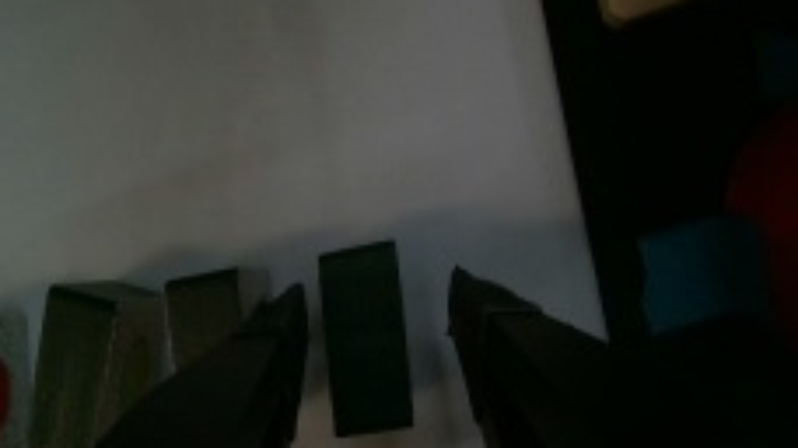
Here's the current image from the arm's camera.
Prompt: Set the gripper width for the small dark green block at column 362, row 288: how wide is it? Roughly is fine.
Response: 2 cm

